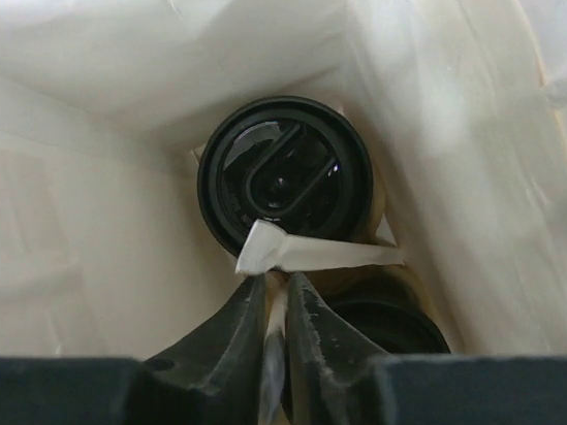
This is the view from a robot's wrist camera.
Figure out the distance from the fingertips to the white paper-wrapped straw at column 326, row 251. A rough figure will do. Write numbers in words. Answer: Four centimetres.
